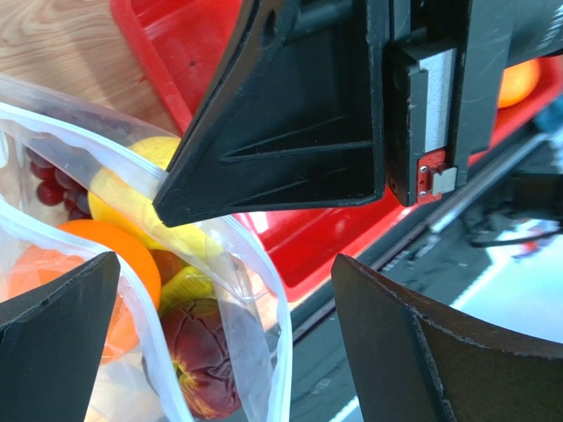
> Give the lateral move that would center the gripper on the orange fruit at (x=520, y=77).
11.9 inches to the right.
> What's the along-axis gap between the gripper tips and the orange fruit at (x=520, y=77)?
11.0 inches.
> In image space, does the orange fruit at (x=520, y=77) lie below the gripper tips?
No.
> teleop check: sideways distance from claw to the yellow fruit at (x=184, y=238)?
0.8 inches to the left.
